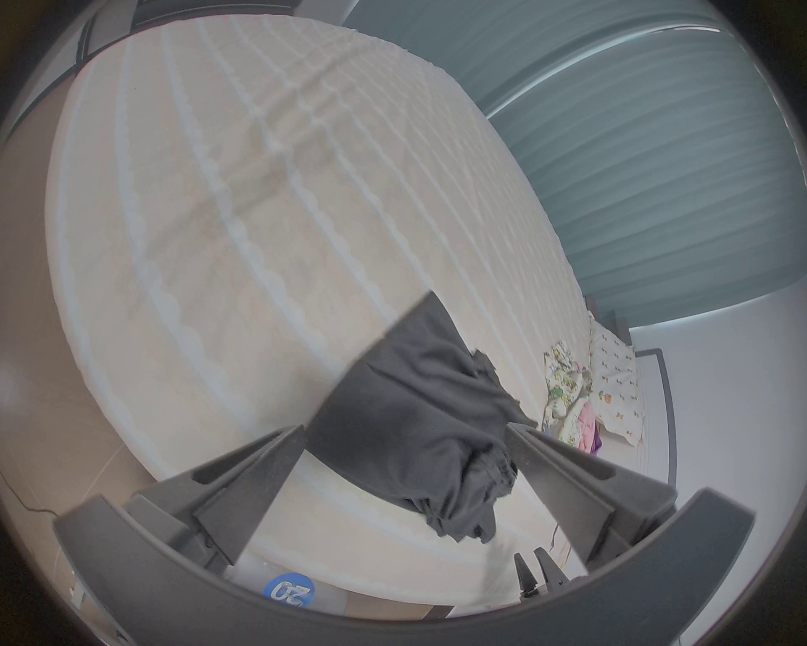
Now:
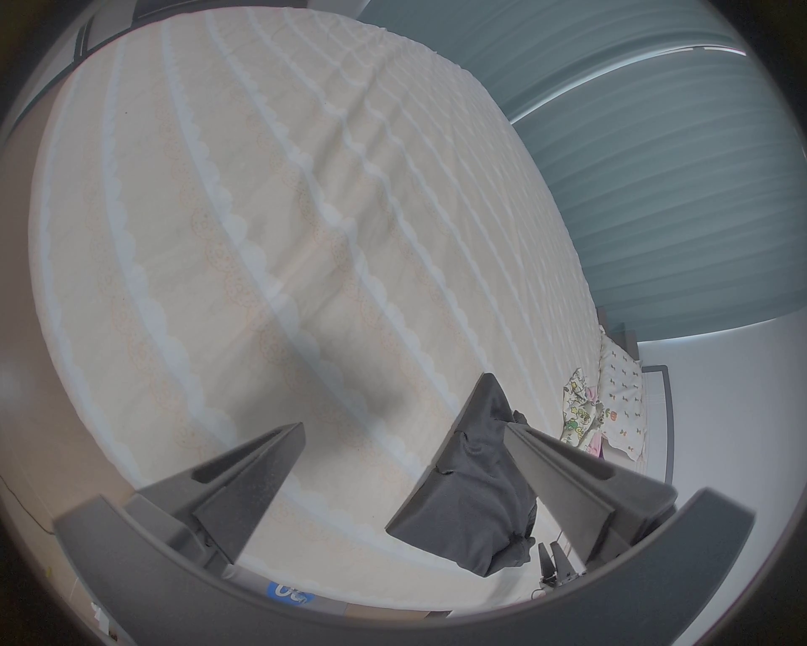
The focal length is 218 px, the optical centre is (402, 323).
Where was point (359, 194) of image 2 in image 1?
[303, 136]
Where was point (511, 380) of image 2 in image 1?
[470, 319]
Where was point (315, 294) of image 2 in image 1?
[251, 192]
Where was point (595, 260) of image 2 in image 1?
[579, 247]
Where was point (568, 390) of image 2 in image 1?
[549, 355]
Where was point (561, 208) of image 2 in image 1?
[541, 197]
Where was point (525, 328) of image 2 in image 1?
[486, 274]
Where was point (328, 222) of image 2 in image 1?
[271, 150]
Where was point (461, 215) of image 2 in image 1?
[408, 164]
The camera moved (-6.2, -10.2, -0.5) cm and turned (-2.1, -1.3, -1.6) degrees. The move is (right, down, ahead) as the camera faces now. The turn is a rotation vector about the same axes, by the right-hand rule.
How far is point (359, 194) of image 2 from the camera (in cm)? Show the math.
In image 1: (303, 136)
Lens distortion: too large to triangulate
Estimated depth ≈ 18.7 cm
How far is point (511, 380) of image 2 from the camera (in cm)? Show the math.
In image 1: (470, 319)
Lens distortion: too large to triangulate
Estimated depth ≈ 30.7 cm
